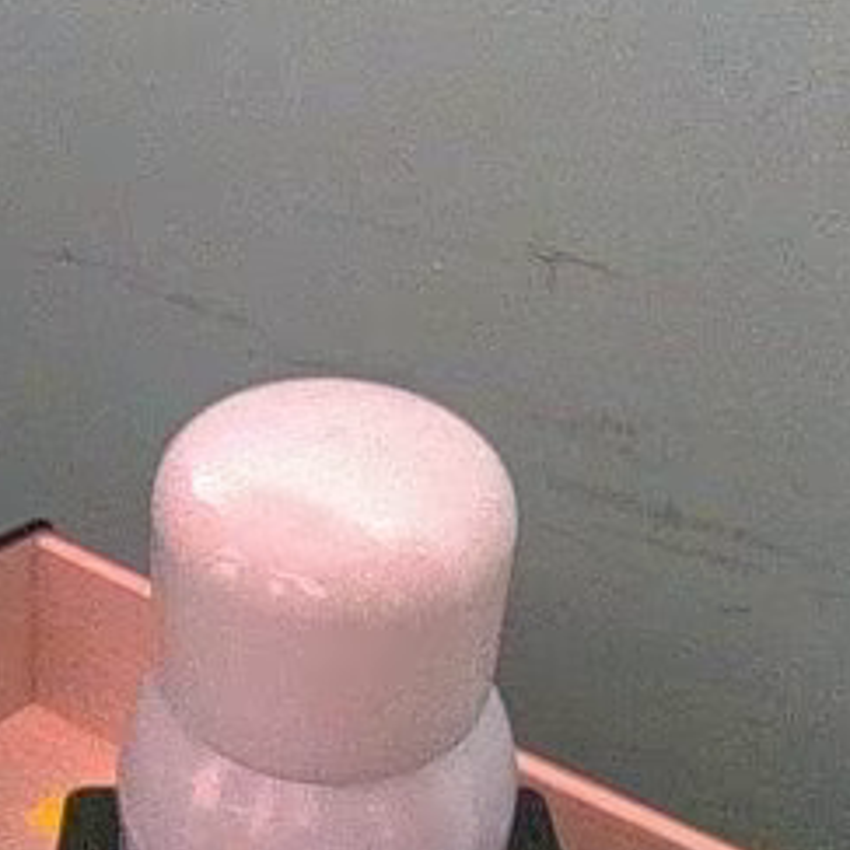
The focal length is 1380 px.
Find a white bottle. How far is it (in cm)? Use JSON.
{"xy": [313, 774], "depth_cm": 12.2}
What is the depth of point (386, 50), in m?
0.362
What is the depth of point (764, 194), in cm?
31.1
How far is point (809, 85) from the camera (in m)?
0.298
